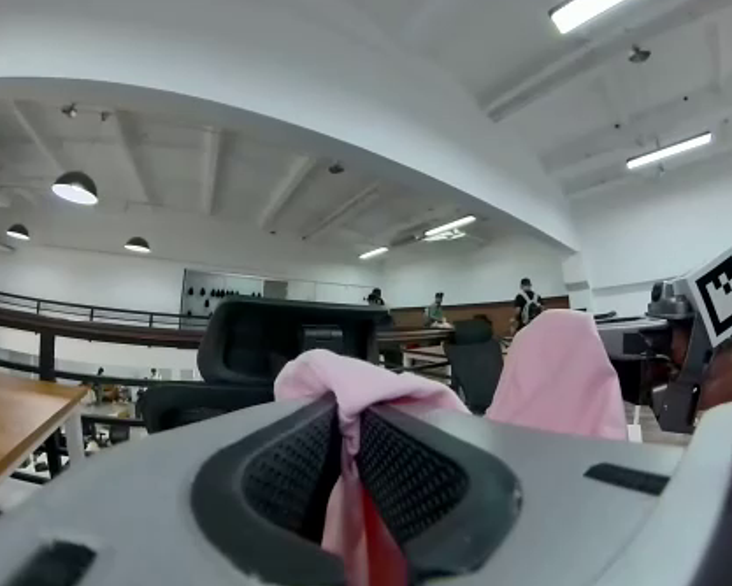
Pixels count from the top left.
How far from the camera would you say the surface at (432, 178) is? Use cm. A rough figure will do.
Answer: 201
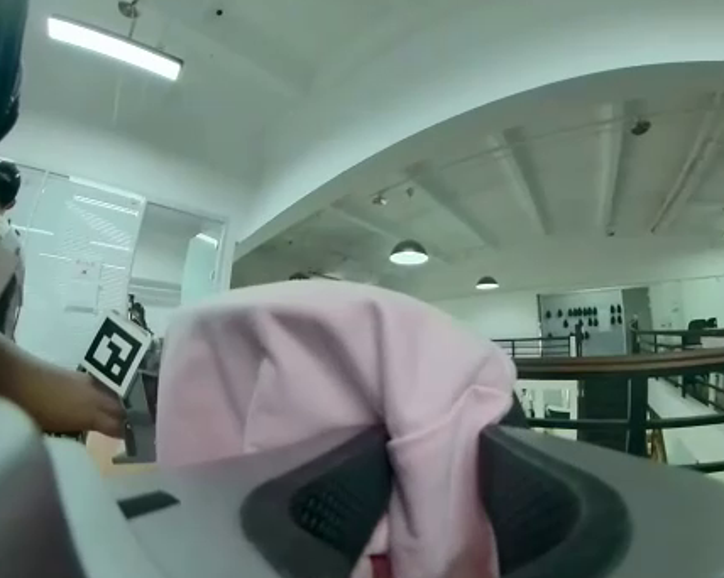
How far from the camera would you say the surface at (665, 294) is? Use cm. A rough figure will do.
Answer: 375
